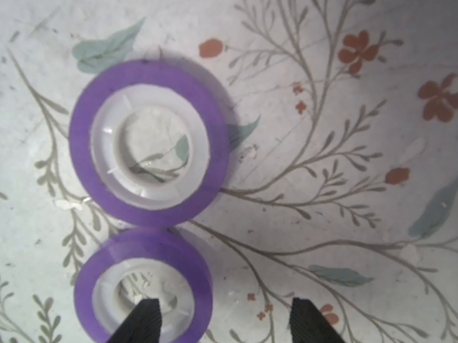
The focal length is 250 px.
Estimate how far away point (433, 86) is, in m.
0.091
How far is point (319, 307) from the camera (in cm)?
11.3
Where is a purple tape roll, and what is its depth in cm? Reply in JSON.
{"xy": [132, 72], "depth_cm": 7.8}
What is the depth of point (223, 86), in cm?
8.8
